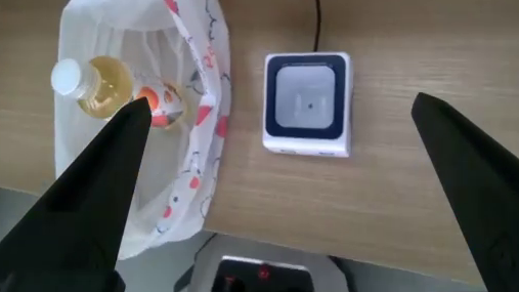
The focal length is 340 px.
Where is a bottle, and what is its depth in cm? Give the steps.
Pixel: (94, 82)
Edges: (92, 59), (92, 116)
Size in the image = 116 - 59 = 57 px
True size ≈ 6.0 cm
Depth = focal length * true size / size in the image = 340 * 6.0 / 57 = 35.8 cm
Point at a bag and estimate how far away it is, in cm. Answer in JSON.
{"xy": [142, 16], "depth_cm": 42.8}
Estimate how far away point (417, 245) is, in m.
0.35
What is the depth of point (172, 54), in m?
0.47
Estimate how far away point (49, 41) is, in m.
0.57
